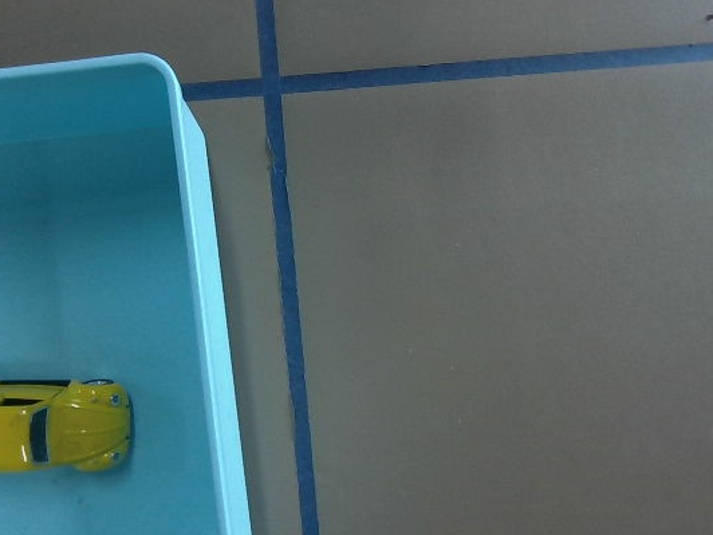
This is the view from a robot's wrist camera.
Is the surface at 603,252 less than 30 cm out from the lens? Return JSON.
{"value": false}
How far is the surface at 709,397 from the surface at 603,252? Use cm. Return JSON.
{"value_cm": 10.9}
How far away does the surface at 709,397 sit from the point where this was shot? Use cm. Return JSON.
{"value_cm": 37.3}
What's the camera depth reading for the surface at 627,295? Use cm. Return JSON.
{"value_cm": 36.9}
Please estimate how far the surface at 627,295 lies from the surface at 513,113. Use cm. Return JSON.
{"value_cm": 12.7}
